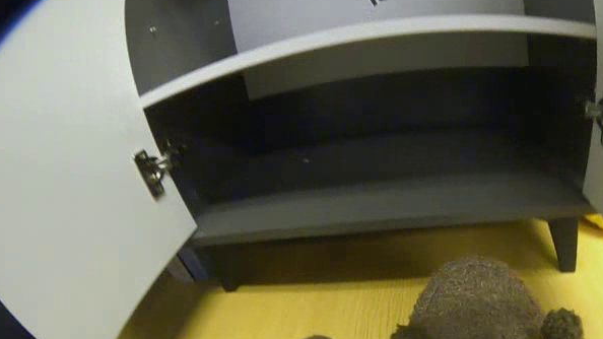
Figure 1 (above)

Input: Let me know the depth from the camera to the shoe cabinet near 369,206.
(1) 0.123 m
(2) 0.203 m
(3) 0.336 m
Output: (3) 0.336 m
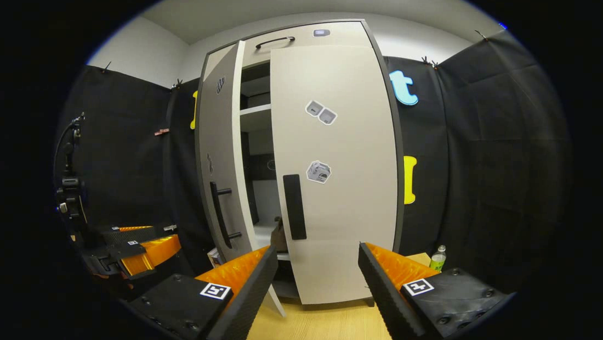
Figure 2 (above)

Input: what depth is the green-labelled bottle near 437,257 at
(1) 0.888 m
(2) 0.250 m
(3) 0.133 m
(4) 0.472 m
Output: (4) 0.472 m
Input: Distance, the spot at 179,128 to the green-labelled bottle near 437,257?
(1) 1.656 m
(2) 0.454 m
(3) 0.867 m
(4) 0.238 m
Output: (1) 1.656 m
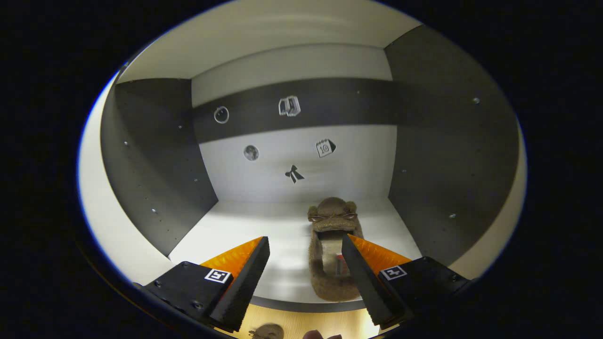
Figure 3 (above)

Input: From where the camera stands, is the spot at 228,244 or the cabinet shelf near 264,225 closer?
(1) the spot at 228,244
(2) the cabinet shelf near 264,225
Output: (1) the spot at 228,244
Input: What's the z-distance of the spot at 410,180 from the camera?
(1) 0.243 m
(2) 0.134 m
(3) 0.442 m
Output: (1) 0.243 m
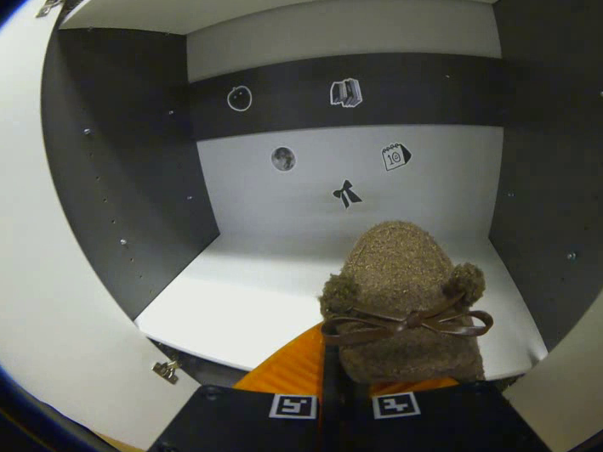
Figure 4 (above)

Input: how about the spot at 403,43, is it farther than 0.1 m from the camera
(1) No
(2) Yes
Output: (2) Yes
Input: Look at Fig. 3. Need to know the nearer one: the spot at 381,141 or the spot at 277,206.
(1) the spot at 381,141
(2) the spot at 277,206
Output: (1) the spot at 381,141
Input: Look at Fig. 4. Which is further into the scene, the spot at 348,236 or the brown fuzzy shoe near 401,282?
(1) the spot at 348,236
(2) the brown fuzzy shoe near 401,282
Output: (1) the spot at 348,236
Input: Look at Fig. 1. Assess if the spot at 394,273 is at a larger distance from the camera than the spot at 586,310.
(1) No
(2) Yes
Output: (2) Yes
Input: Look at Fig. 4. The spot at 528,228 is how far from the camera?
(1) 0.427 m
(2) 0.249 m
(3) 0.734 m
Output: (2) 0.249 m
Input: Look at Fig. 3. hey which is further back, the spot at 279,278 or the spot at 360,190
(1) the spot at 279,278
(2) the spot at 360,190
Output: (2) the spot at 360,190
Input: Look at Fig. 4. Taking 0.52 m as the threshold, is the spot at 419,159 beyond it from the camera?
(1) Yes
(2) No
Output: (2) No
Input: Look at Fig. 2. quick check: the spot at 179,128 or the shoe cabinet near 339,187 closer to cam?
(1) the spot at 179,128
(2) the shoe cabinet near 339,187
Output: (2) the shoe cabinet near 339,187
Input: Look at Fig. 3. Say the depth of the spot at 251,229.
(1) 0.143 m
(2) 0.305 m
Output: (2) 0.305 m
